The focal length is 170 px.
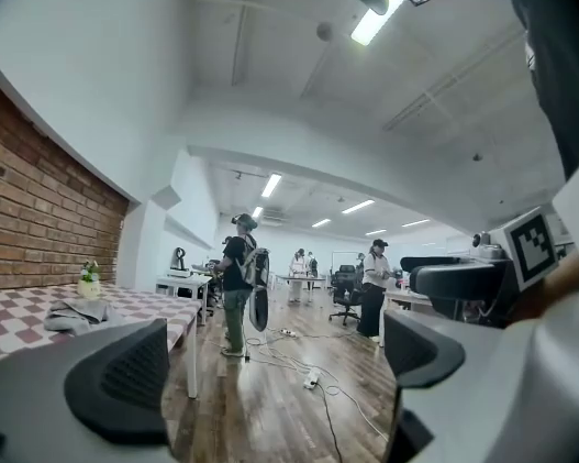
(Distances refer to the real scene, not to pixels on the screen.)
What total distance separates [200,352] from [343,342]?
1.811m

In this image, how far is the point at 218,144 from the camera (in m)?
1.523

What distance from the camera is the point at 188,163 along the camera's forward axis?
1.564 meters

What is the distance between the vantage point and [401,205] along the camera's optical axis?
2443 mm

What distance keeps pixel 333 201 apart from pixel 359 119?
2455mm

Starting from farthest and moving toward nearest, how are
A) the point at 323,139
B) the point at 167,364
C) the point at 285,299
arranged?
the point at 285,299, the point at 323,139, the point at 167,364

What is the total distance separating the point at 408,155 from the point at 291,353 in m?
3.538

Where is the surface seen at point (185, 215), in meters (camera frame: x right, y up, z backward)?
(-1.603, 0.261, -2.277)

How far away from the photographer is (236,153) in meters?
1.602

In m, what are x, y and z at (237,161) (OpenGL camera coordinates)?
(-0.576, 0.800, -1.742)

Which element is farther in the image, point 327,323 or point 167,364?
point 327,323

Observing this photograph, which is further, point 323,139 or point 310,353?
point 323,139

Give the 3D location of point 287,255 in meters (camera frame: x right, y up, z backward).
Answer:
(-0.064, -0.743, -5.031)

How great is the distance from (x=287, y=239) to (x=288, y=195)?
4.524 ft

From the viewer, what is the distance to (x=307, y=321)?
2.851m

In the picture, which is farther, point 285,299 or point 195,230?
point 285,299

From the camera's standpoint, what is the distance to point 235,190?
4.439 metres

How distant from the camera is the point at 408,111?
1832mm

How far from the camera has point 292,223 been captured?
17.118ft

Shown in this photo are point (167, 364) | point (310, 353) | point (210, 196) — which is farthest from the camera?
point (210, 196)

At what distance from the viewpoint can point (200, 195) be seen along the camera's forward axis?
118.15 inches

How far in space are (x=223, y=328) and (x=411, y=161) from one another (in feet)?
13.755

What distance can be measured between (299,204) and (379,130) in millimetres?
2914
